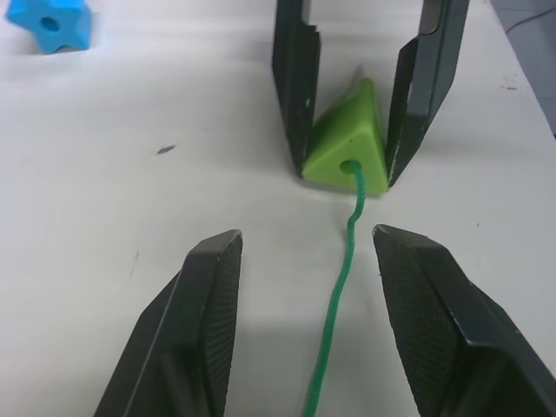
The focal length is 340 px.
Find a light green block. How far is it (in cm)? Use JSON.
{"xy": [346, 132], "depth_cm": 11.1}
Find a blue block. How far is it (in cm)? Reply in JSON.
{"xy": [58, 23], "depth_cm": 15.9}
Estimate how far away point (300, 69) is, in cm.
10.9
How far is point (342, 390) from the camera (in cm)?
9.6
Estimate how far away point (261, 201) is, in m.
0.127
